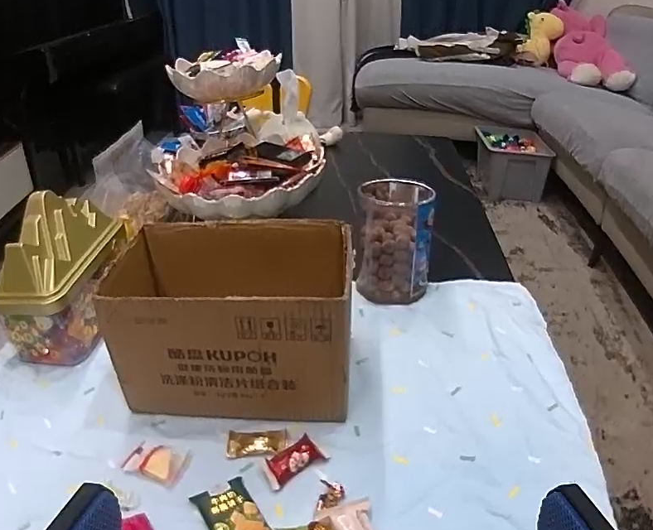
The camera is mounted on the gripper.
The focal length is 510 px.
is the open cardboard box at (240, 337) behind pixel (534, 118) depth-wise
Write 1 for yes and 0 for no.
0
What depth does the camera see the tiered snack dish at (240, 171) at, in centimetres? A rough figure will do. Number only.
77
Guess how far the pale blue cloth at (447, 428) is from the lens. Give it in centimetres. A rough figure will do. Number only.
48
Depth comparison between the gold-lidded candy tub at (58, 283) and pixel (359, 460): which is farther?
gold-lidded candy tub at (58, 283)
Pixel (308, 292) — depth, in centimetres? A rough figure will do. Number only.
59
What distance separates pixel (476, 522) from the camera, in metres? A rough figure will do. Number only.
0.39
